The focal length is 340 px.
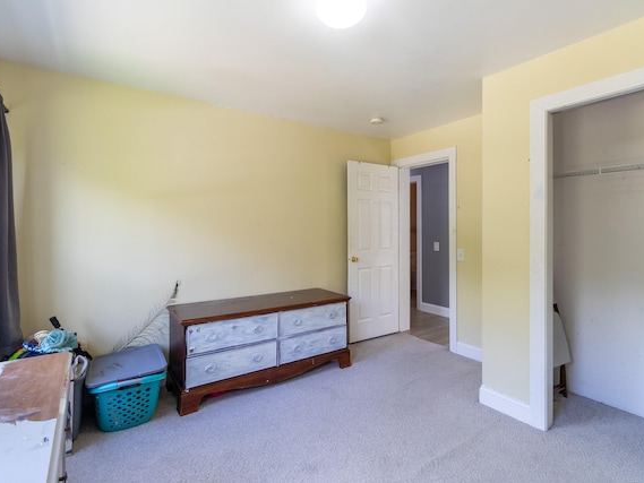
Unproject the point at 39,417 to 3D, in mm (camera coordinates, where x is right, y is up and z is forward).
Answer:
(-782, -489, 969)

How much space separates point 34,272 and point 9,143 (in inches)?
33.4

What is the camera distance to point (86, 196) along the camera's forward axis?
2.53m

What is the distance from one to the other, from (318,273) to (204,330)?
58.7 inches

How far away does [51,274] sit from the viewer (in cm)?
244

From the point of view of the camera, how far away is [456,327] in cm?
351

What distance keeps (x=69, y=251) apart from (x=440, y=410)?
9.40 ft

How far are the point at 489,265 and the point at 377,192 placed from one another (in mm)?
1772

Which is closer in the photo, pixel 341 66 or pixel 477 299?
pixel 341 66

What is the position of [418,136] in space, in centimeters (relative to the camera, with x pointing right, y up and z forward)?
(109, 119, 385)

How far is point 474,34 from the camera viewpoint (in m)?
1.91

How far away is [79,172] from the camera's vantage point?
98.8 inches

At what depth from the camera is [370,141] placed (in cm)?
405

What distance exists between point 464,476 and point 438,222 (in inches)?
154

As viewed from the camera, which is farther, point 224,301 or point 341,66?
point 224,301

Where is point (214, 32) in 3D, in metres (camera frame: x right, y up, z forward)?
(-0.59, 1.16, 1.92)

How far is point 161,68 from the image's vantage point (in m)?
2.36

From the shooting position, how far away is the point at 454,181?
350 centimetres

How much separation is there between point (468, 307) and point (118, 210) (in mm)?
3261

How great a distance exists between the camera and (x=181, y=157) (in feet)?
9.46

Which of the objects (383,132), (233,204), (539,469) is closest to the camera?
(539,469)

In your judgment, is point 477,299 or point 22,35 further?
point 477,299

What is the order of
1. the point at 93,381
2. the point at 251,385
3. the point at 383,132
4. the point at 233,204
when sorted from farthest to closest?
the point at 383,132 > the point at 233,204 > the point at 251,385 > the point at 93,381
